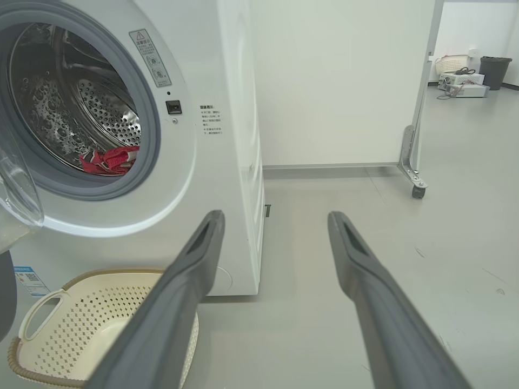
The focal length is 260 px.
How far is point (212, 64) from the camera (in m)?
0.365
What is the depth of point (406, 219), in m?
0.915
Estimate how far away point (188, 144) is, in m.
0.443
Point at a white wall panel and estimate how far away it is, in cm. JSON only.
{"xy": [341, 81], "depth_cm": 98.0}
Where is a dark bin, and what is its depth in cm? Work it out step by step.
Location: (494, 71)
Opposite edges: (479, 71), (505, 74)
Span in the image = √((505 - 479)² + (74 - 71)²) = 26 px
True span ≈ 30.3 cm
Distance = focal length × true span / span in the image = 260 × 30.3 / 26 = 303.0 cm
